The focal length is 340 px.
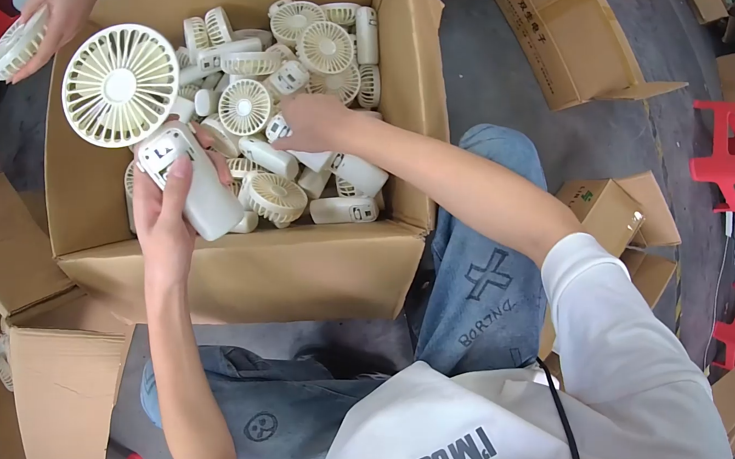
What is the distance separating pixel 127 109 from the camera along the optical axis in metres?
0.178

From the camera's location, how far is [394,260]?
0.393m

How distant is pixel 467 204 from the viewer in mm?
313

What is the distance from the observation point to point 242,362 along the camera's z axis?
38.3 centimetres

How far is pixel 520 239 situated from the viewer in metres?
0.292

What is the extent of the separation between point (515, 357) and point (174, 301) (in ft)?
1.223

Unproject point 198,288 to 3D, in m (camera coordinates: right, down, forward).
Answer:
(-0.214, 0.071, 0.387)

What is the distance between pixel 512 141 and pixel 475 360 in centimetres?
25.3

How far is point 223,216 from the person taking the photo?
10.35 inches

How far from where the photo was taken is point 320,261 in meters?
0.379

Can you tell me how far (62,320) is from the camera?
39.7 cm

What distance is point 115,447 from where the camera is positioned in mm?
631

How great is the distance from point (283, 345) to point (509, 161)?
0.571m

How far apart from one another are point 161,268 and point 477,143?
33.0cm

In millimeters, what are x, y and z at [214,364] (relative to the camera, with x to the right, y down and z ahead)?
(-178, 153, 339)

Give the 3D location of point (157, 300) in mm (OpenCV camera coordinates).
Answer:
(-178, 56, 240)
